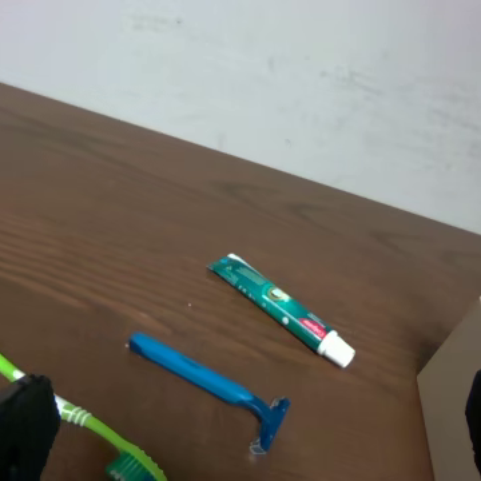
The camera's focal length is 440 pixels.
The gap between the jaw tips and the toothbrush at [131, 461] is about 0.17 meters.
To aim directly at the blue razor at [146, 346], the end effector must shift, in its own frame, down.
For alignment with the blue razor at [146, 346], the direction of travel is left.
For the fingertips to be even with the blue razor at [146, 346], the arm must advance 0.16 meters.
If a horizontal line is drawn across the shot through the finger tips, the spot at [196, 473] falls below it.
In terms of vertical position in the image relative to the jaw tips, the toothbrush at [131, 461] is further down.
